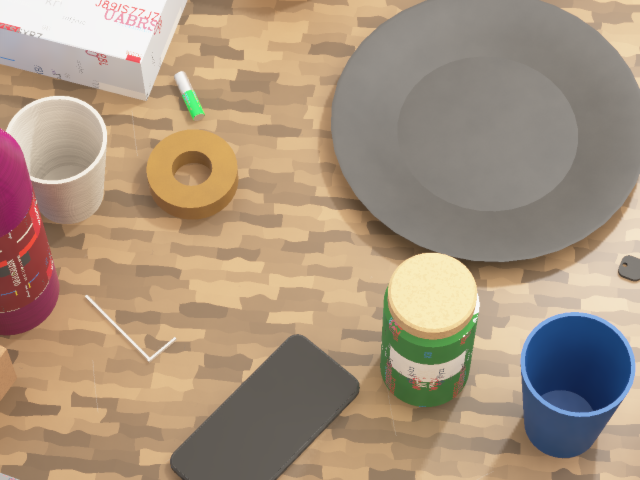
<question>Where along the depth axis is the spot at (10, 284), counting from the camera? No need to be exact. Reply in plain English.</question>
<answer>In camera coordinates, the spot at (10, 284) has a depth of 5 feet.</answer>
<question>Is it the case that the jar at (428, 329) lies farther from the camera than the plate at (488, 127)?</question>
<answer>no</answer>
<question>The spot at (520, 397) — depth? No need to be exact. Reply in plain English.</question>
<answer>The distance between the lens and the spot at (520, 397) is 5 feet.</answer>
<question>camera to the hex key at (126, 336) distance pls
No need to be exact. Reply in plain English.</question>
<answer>The distance from the camera to the hex key at (126, 336) is 5 feet.</answer>
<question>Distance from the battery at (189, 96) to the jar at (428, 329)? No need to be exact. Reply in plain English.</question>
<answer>Straight-line distance, the jar at (428, 329) to the battery at (189, 96): 1 foot.</answer>
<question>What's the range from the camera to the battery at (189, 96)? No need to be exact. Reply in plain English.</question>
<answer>The distance between the lens and the battery at (189, 96) is 5 feet.</answer>
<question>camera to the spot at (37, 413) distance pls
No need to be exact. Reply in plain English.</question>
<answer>The depth of the spot at (37, 413) is 5 feet.</answer>
